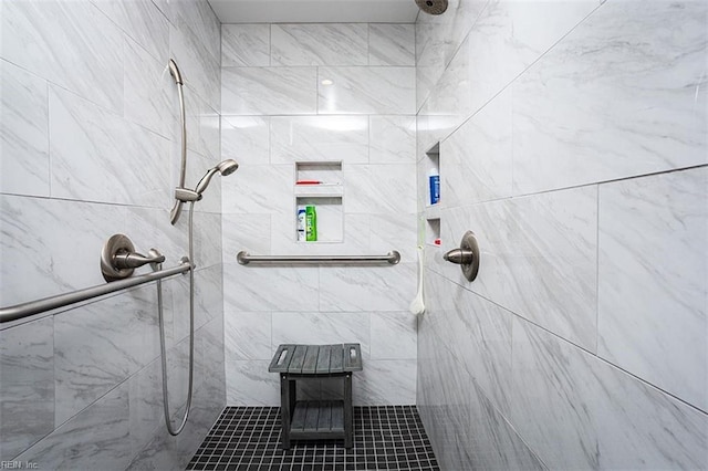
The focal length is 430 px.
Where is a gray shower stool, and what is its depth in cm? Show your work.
Position in the image: (315, 409)
Edges: (315, 439), (316, 345)
Size in pixels = √((316 − 315)² + (439 − 345)²) = 94 px
True size ≈ 45.6 cm
Depth = focal length × true size / size in pixels = 430 × 45.6 / 94 = 208.6 cm
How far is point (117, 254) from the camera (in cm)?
139.9
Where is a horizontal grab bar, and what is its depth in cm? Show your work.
Position in the image: (318, 259)
Edges: (236, 259), (399, 258)
Size in pixels = √((399 − 236)² + (259 − 258)²) = 163 px
True size ≈ 88.5 cm
Depth = focal length × true size / size in pixels = 430 × 88.5 / 163 = 233.5 cm
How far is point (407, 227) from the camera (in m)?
2.379
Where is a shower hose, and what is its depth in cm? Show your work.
Position in the image: (190, 336)
Edges: (170, 433), (193, 201)
Size in pixels = √((193 − 170)² + (433 − 201)²) = 233 px
True size ≈ 90.3 cm
Depth = focal length × true size / size in pixels = 430 × 90.3 / 233 = 166.6 cm
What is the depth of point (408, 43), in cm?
235.4
